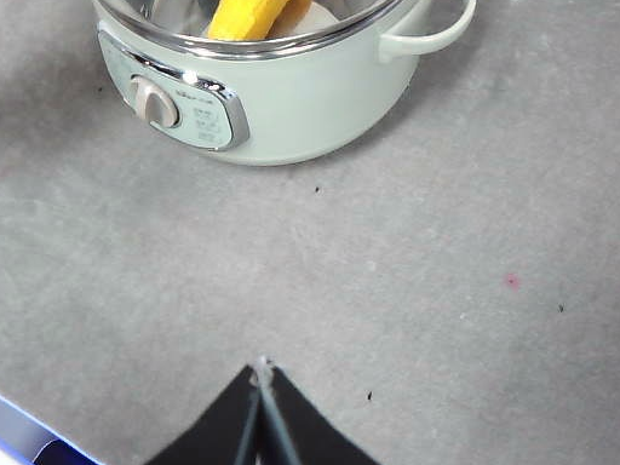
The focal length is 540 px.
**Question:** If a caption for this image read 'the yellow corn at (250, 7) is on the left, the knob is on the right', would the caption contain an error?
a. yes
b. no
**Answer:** a

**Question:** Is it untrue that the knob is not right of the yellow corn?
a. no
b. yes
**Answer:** a

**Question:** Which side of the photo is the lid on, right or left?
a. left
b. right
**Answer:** a

